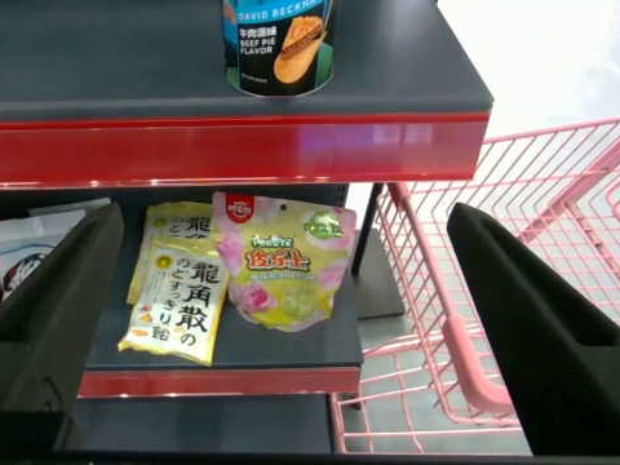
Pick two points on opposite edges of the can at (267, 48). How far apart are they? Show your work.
Real size: about 6.3 cm
Endpoints: (224, 48), (332, 48)
Apparent size = 332 - 224 = 108 px
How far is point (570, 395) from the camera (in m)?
0.08
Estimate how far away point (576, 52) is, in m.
1.77
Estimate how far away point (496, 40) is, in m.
1.82
